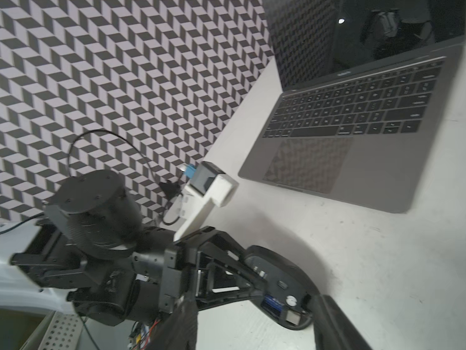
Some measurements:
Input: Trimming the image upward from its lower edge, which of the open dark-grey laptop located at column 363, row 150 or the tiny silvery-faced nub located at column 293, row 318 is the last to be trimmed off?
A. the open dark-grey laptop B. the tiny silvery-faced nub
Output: A. the open dark-grey laptop
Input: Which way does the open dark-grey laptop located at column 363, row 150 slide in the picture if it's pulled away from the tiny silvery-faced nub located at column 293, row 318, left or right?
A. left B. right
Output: B. right
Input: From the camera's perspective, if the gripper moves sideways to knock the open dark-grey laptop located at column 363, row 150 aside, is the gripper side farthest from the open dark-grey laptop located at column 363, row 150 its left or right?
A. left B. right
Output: A. left
